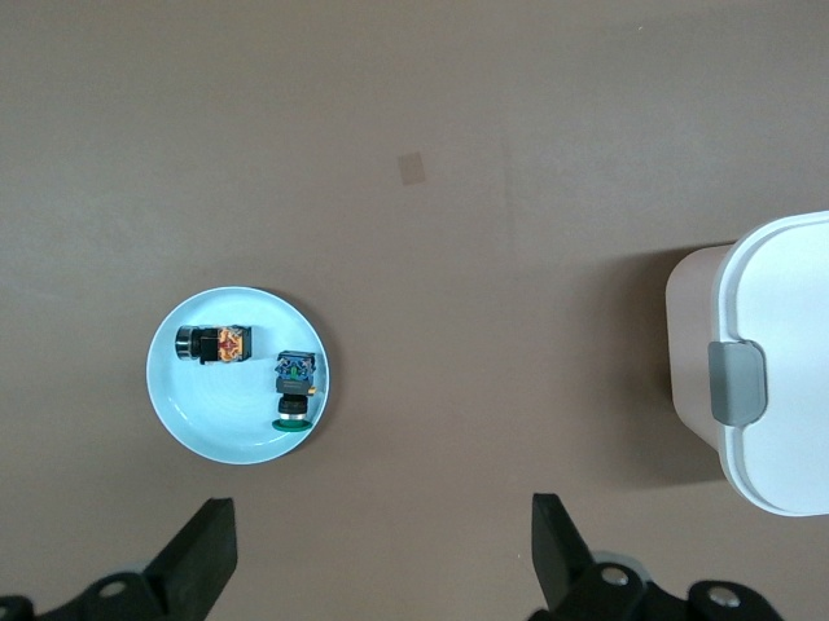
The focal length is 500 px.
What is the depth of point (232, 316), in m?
0.518
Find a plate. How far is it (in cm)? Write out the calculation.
Position in the image: (216, 408)
Opposite edges: (237, 287), (237, 463)
Size in pixels = 463 - 287 = 176 px
Real size ≈ 18.3 cm
Depth = focal length × real size / size in pixels = 500 × 18.3 / 176 = 52.0 cm
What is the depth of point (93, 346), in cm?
52.3
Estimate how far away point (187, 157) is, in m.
0.501
